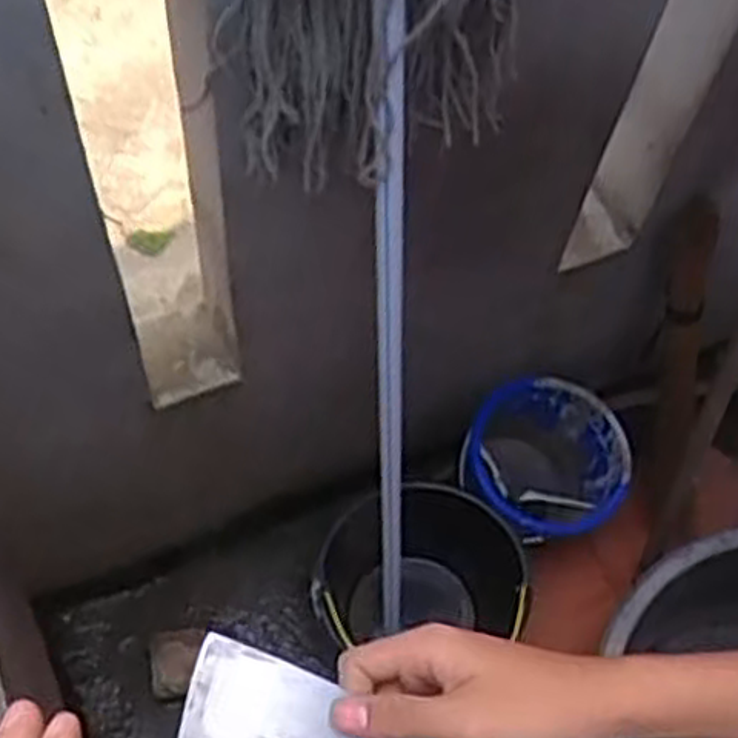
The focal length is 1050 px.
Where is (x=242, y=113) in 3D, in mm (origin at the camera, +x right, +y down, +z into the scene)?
(-94, -187, 807)

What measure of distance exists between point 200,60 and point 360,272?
0.935 ft

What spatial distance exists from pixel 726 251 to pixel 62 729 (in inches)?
52.35

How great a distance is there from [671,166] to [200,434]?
633 millimetres

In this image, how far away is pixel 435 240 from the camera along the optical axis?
1.278 metres

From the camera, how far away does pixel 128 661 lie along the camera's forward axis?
155.4cm

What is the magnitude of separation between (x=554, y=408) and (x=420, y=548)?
0.297 meters

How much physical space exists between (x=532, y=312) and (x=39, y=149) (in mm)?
803

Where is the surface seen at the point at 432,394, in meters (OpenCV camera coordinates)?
(0.095, 0.041, 1.581)

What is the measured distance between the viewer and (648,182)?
1239mm

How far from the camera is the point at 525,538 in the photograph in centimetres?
145.8

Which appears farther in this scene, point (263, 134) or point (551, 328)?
point (551, 328)

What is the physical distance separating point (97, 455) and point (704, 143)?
0.772 meters

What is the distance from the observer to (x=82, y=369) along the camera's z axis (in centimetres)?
105.2

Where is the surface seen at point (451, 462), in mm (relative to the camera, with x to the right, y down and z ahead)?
(134, 154, 1710)

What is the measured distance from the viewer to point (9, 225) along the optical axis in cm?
84.1

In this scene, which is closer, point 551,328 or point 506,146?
point 506,146

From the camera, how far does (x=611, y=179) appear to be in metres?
1.212

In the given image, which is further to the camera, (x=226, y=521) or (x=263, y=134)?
(x=226, y=521)

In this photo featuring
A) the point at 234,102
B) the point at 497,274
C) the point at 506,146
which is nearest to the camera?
the point at 234,102

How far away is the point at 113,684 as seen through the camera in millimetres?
1519

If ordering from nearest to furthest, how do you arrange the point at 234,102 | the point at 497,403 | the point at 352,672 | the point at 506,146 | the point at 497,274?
the point at 352,672 < the point at 234,102 < the point at 506,146 < the point at 497,274 < the point at 497,403

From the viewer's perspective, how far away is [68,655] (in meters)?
1.503
